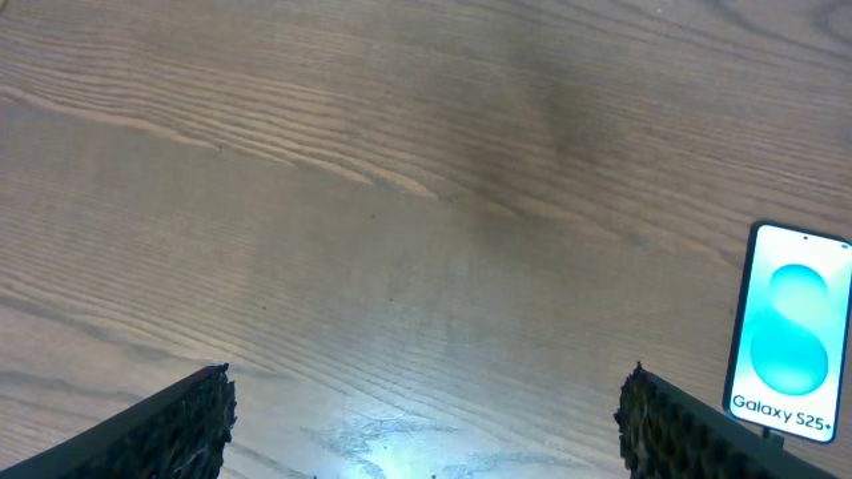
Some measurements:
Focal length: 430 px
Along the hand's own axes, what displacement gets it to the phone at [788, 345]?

right 278 mm, down 146 mm, forward 191 mm

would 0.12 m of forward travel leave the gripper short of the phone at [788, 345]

yes

